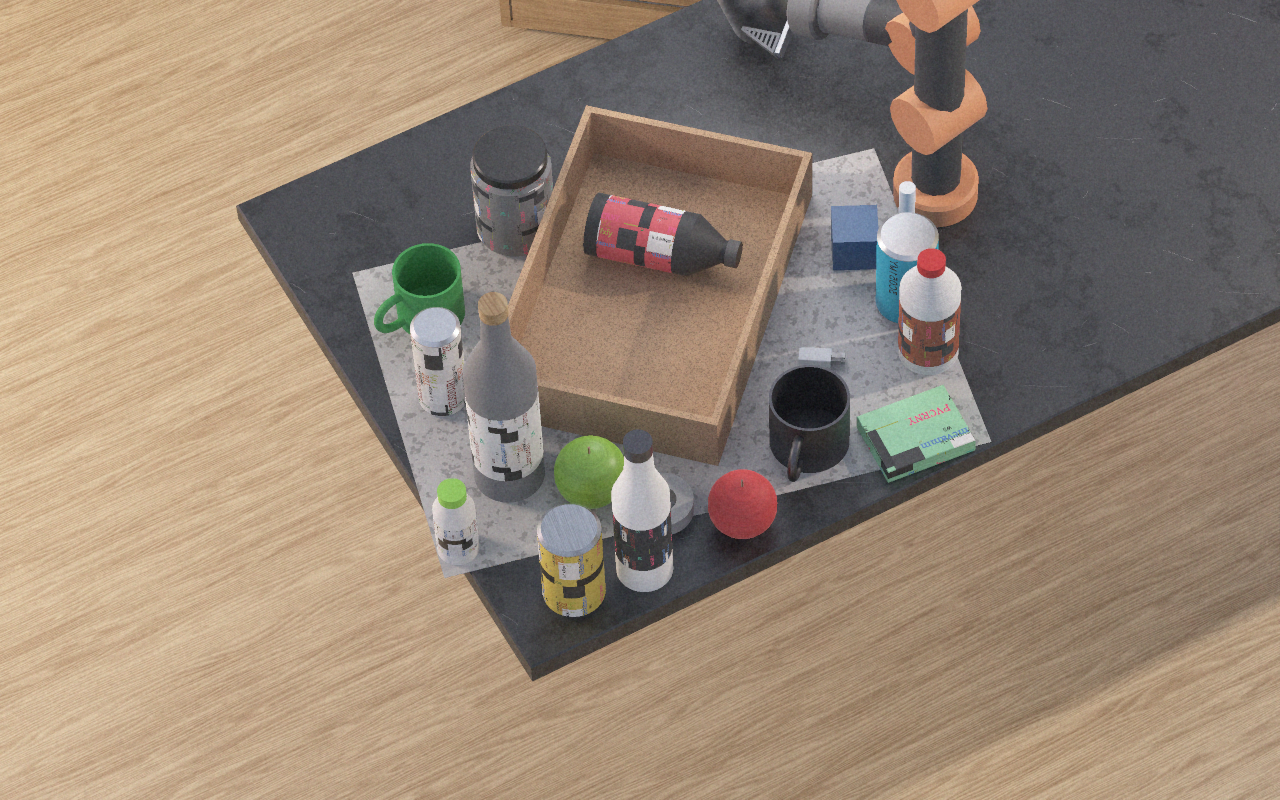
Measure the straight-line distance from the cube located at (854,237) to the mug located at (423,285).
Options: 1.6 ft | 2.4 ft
1.6 ft
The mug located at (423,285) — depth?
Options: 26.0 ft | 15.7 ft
15.7 ft
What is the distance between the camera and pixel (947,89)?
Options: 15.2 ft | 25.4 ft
15.2 ft
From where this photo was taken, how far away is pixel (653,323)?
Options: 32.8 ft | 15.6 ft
15.6 ft
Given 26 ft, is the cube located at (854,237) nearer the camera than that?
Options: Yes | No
Yes
